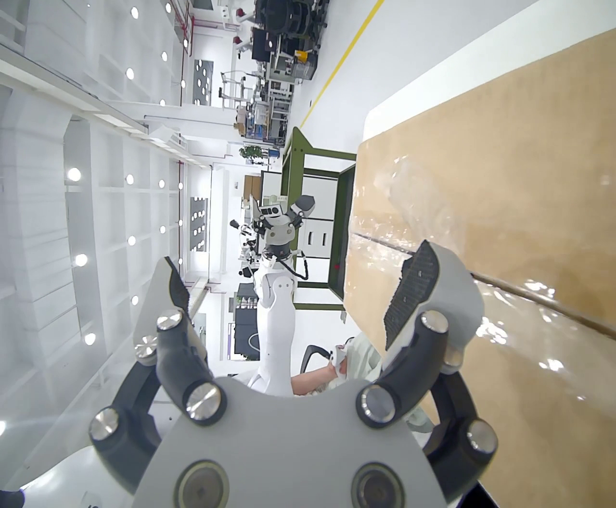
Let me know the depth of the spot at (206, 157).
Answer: around 6.0 m
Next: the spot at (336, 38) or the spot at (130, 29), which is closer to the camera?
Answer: the spot at (336, 38)
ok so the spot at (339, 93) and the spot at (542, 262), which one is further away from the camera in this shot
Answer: the spot at (339, 93)
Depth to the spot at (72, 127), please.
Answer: around 3.5 m
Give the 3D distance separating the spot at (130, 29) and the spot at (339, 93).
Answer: around 4.5 m
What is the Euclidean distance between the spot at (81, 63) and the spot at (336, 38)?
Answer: around 3.9 m
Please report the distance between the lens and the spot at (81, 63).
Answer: around 3.1 m
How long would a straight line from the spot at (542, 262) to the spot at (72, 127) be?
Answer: around 5.6 m
